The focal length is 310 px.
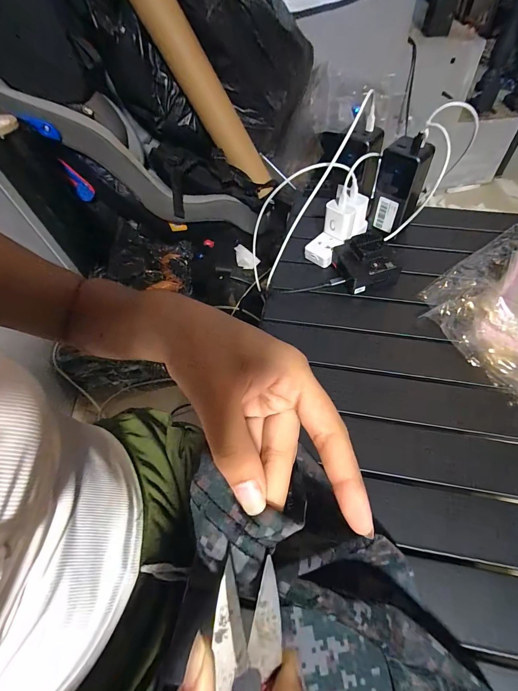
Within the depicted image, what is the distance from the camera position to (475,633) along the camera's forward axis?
23.4 centimetres

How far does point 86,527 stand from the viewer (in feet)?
0.892

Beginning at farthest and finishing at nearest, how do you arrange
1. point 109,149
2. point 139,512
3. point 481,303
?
point 109,149, point 481,303, point 139,512

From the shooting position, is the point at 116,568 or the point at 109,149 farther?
the point at 109,149

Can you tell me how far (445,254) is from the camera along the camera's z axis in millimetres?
465

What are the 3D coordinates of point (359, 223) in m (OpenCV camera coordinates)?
(0.163, -0.195, 0.485)

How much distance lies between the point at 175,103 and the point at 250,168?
225 millimetres

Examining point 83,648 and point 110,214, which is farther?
point 110,214

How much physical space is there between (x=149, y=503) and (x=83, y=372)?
22.77 inches

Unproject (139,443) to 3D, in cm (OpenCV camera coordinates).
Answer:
(-13.8, 11.6, 39.2)

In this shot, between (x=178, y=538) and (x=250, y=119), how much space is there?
3.127 ft

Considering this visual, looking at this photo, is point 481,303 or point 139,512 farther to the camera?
point 481,303

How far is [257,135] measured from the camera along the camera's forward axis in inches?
35.22

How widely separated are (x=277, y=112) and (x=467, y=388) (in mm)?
841

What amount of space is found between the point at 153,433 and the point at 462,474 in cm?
35.3

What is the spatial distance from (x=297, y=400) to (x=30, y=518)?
0.199 meters

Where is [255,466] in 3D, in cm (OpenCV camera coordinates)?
(0.0, 5.3, 13.9)

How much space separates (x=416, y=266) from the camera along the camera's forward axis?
17.87 inches

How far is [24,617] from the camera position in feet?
0.761

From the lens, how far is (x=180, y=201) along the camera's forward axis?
82.4cm

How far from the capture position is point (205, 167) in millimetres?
804

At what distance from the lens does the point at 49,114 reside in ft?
2.212

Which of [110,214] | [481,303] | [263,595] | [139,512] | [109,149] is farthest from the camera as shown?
[110,214]
